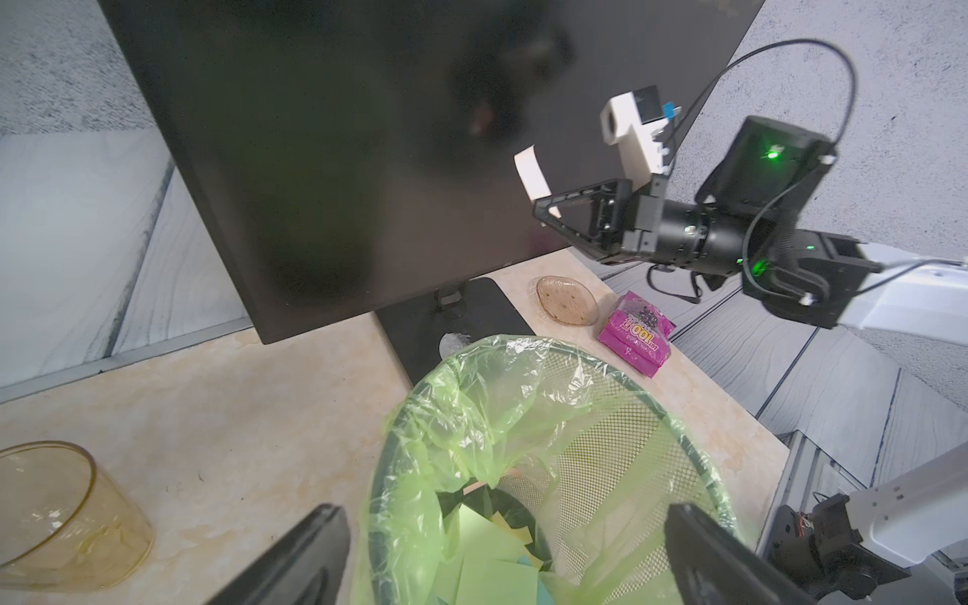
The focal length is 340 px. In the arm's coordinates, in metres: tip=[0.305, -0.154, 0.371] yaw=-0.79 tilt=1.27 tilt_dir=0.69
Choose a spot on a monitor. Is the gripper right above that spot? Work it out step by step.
Monitor: at (314, 157)
Going straight down, the gripper lands at: (425, 585)
Offset right in the picture ~ -0.119 m
Offset up in the picture ~ 0.207 m
Picture right, in the arm's axes = (cos(yaw), sin(yaw)) = (cos(-0.79), sin(-0.79)) = (0.704, -0.710)
Picture up, in the arm's axes = (-sin(yaw), cos(yaw)) = (0.710, 0.704)
Move = offset right * picture right + offset up * picture up = -0.119 * (0.704, -0.710) + 0.207 * (0.710, 0.704) = (0.063, 0.230) m
Target = tip + move = (0.305, -0.154) + (0.063, 0.230) = (0.368, 0.076) m
Distance to move = sqrt(0.063**2 + 0.230**2) = 0.238 m
Lined up (within 0.02 m)? 0.238 >= 0.02, so no
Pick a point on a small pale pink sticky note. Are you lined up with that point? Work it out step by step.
Small pale pink sticky note: at (531, 174)
Going straight down, the gripper lands at: (425, 585)
Offset right in the picture ~ 0.056 m
Offset up in the picture ~ 0.304 m
Picture right, in the arm's axes = (cos(yaw), sin(yaw)) = (cos(-0.79), sin(-0.79)) = (0.704, -0.710)
Picture up, in the arm's axes = (-sin(yaw), cos(yaw)) = (0.710, 0.704)
Move = offset right * picture right + offset up * picture up = 0.056 * (0.704, -0.710) + 0.304 * (0.710, 0.704) = (0.255, 0.174) m
Target = tip + move = (0.305, -0.154) + (0.255, 0.174) = (0.560, 0.020) m
Distance to move = sqrt(0.255**2 + 0.174**2) = 0.309 m
Lined up (within 0.02 m)? 0.309 >= 0.02, so no
